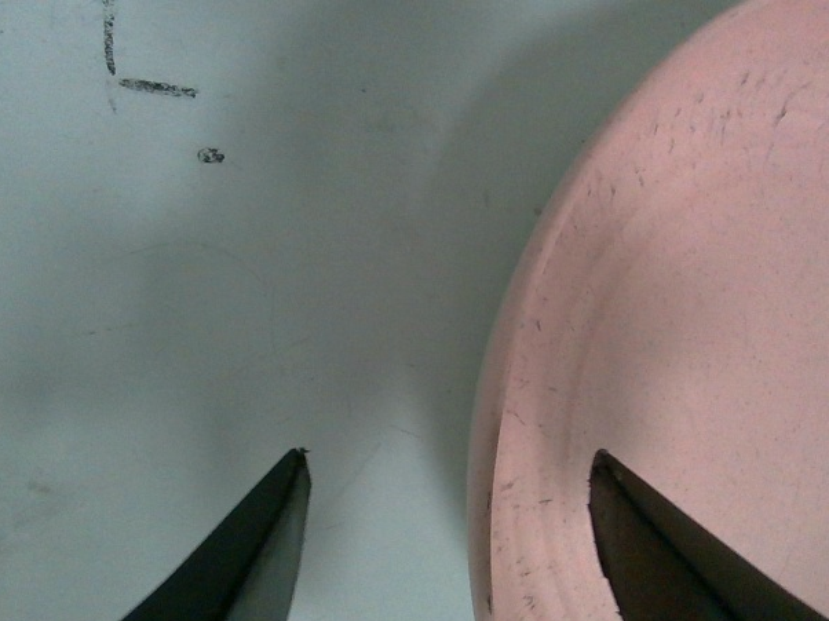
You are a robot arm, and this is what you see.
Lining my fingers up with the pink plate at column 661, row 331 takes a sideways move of 6 cm right.
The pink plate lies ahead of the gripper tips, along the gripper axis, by 5 cm.
